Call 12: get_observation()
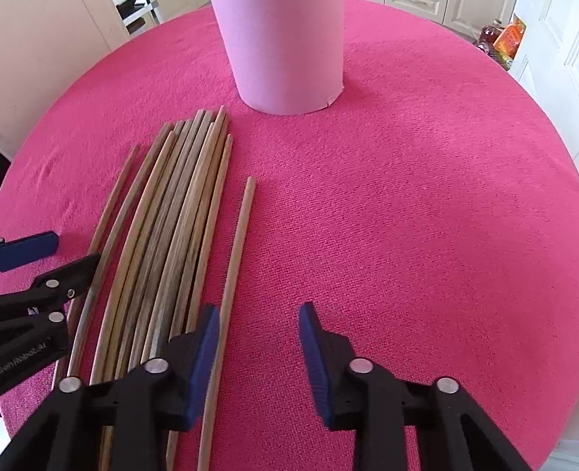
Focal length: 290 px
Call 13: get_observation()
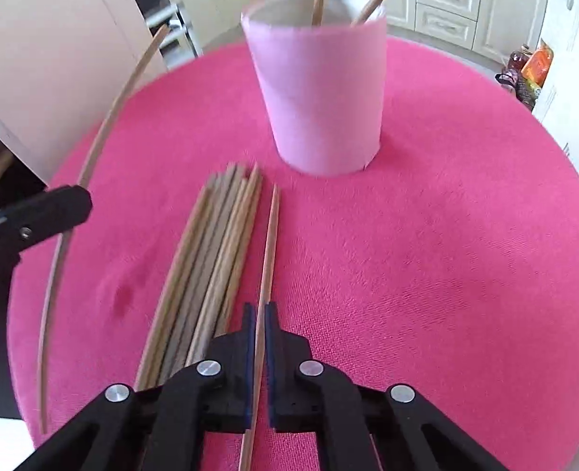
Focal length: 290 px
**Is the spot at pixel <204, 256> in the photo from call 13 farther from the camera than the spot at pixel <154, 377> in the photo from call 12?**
Yes.

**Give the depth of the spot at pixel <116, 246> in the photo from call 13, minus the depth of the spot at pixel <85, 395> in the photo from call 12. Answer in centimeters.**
13.6

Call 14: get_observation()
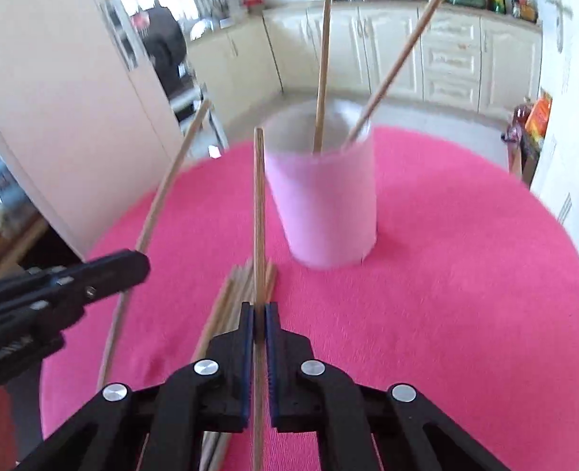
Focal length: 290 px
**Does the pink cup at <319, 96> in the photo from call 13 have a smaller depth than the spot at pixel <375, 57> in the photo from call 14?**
Yes.

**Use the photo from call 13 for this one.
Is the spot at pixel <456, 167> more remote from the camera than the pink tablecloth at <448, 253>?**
Yes.

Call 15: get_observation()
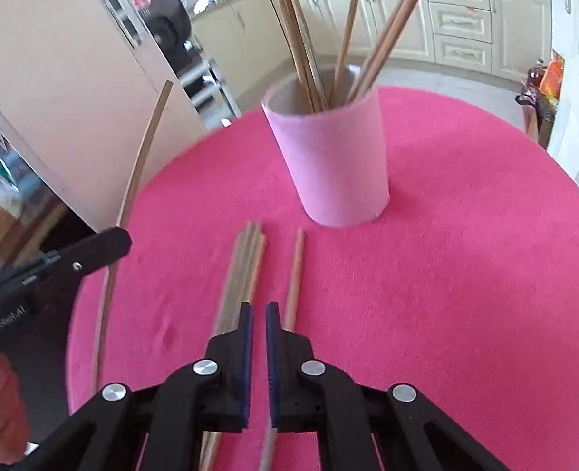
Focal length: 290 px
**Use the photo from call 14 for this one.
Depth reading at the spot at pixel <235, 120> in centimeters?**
201.9

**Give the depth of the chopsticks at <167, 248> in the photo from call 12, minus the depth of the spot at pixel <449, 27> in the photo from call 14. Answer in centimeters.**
-107.8

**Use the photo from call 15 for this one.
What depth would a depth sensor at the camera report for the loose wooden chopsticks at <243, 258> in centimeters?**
23.5

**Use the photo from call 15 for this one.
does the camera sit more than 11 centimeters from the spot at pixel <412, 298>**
Yes.

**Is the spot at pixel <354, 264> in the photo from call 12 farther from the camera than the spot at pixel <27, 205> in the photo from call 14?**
No.

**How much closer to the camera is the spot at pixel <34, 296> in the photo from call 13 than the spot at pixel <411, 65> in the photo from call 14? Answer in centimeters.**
141.2

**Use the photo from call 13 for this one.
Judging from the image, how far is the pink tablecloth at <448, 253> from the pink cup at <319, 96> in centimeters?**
11.8

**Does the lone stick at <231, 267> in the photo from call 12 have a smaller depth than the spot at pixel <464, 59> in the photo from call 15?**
Yes.

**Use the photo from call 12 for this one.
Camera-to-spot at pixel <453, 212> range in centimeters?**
15.3

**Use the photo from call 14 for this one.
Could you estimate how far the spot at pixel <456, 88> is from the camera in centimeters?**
150.9

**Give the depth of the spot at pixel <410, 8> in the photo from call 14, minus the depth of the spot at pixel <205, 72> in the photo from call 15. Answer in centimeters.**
41.1

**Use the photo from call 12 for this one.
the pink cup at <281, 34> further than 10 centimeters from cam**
Yes.

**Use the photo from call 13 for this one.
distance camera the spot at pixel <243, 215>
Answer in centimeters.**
18.9

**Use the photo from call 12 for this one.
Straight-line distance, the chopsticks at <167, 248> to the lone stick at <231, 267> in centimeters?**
4.0

